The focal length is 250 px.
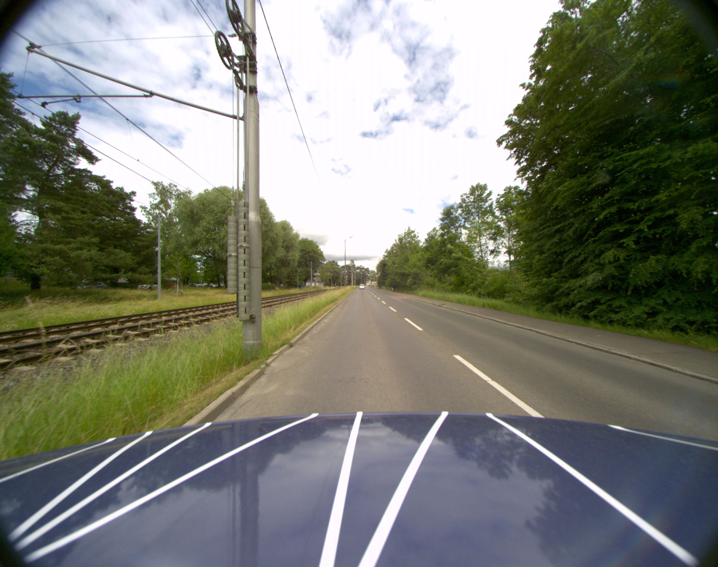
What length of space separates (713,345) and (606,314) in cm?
215

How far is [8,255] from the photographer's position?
1456 cm

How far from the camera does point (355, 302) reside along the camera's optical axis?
23024 mm

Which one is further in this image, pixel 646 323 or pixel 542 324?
pixel 542 324

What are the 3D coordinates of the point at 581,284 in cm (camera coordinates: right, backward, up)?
(832, -951, 6)

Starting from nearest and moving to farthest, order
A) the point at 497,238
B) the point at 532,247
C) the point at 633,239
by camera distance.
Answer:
the point at 633,239, the point at 532,247, the point at 497,238

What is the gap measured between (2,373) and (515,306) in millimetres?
17978

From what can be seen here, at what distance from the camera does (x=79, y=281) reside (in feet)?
62.6

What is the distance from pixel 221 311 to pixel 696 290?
2120 cm

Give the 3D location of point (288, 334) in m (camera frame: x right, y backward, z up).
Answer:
(-2.45, -8.55, -1.64)

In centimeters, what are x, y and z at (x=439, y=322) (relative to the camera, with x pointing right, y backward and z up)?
(341, -1088, -155)

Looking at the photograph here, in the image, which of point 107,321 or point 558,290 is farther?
point 107,321

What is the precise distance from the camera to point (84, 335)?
918cm

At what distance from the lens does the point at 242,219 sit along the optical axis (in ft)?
16.6

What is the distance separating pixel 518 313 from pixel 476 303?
391 centimetres

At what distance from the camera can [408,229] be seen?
47.9 meters

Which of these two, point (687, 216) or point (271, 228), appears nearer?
point (687, 216)

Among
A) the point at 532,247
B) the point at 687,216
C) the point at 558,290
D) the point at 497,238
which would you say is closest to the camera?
the point at 687,216

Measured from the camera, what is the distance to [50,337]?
821 cm

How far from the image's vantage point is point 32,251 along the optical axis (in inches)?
653

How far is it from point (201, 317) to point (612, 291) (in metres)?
18.3

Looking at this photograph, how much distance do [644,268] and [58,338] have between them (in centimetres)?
1838

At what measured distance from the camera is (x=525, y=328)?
30.1 feet
